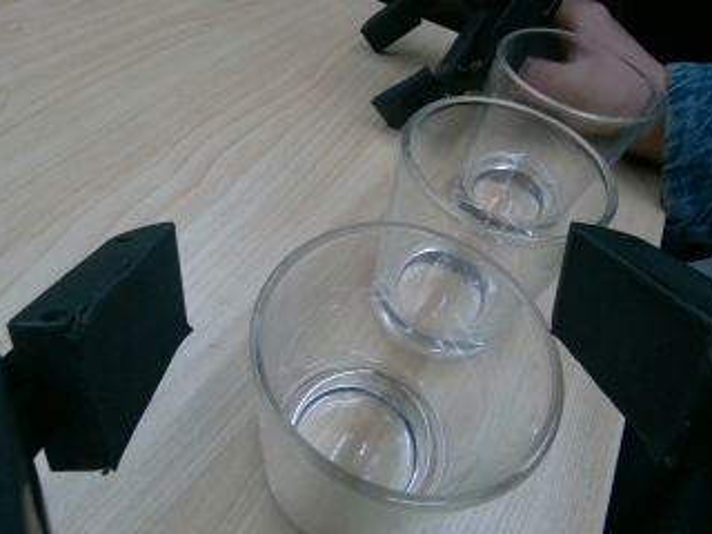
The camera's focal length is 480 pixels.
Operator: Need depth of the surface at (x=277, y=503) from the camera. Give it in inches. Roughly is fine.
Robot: Maybe 6 inches.
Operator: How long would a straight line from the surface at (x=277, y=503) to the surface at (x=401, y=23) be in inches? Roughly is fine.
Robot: Roughly 13 inches.
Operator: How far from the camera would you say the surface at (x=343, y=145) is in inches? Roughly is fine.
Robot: It's 11 inches away.
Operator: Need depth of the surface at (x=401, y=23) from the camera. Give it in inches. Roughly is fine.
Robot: About 14 inches.
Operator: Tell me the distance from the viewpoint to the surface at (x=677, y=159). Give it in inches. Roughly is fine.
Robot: The surface at (x=677, y=159) sits about 11 inches away.
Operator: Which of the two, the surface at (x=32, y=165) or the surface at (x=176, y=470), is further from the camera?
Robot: The surface at (x=32, y=165) is deeper.
